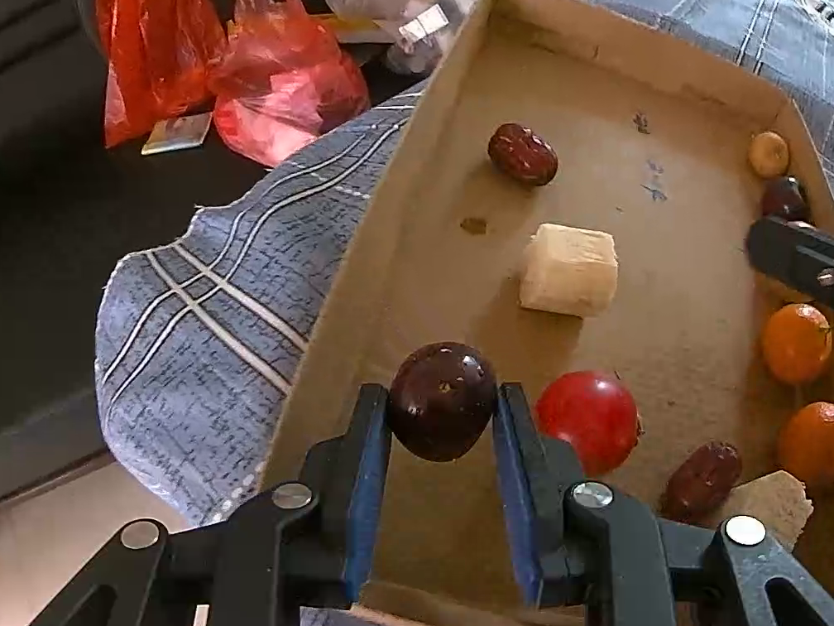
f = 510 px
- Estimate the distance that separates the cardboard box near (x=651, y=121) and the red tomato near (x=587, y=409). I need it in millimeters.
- 192 millimetres.
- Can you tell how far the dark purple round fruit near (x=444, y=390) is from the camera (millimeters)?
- 110 millimetres.
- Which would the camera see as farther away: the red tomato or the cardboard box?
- The cardboard box.
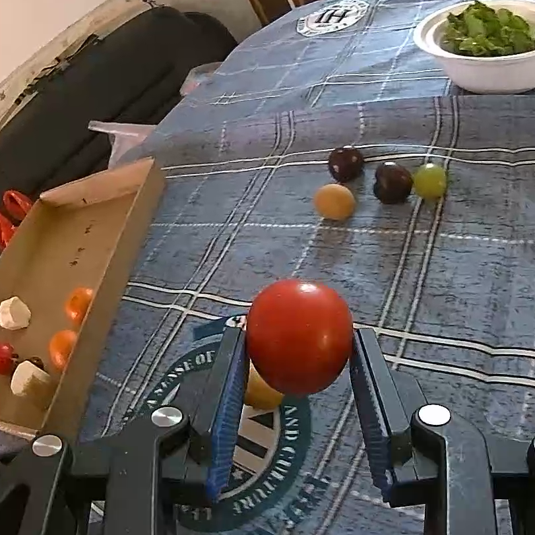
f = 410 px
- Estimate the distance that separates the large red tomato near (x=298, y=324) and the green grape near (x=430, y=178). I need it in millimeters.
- 183 millimetres.
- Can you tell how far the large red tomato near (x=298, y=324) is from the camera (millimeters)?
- 107 millimetres.
